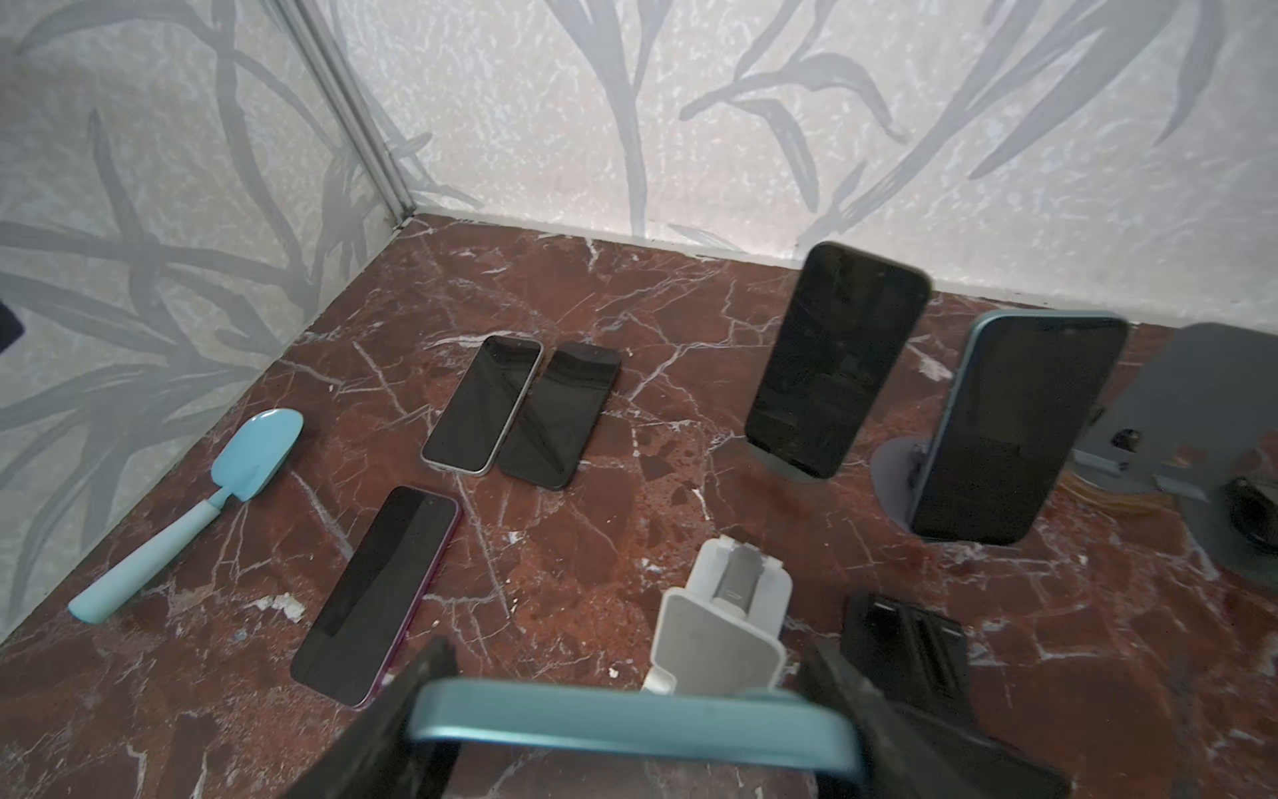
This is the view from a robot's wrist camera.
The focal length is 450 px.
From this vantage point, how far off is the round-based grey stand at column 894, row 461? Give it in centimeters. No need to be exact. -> 36 centimeters
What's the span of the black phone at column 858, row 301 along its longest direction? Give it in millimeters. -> 144 millimeters
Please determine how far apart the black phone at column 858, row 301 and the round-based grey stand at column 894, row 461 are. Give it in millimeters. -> 159 millimeters
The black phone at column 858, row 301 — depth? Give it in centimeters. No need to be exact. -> 27 centimeters
